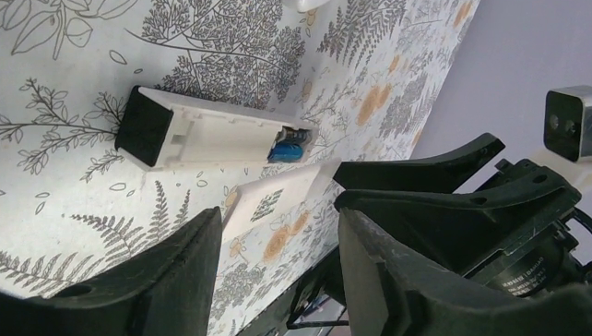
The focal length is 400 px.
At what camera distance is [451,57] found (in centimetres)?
68.9

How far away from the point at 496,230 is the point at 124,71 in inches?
8.07

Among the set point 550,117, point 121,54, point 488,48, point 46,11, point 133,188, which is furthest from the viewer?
point 488,48

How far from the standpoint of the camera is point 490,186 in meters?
0.27

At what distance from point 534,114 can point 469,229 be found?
0.57m

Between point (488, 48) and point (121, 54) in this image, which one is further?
point (488, 48)

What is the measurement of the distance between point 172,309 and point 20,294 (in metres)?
0.12

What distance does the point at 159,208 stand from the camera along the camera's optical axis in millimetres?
207

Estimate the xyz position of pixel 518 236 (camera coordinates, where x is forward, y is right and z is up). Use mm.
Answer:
(216, 121, -37)

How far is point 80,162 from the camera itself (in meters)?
0.15

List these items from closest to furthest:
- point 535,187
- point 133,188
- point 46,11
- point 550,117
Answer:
1. point 46,11
2. point 133,188
3. point 535,187
4. point 550,117

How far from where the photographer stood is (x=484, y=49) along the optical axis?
704 mm

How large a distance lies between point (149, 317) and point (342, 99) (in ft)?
1.00

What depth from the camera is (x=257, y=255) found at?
35.4cm

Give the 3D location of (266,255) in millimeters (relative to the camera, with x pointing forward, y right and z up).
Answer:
(372, -28, -82)

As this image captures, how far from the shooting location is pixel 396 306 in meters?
0.07

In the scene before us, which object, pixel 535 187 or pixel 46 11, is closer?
pixel 46 11

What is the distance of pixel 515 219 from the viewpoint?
22.0 cm

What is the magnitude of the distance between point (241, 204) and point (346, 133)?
164mm

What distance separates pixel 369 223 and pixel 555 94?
0.662ft

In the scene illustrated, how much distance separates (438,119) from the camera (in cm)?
77.5

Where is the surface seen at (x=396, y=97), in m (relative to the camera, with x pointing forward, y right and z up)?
(0.506, 0.128, 0.090)
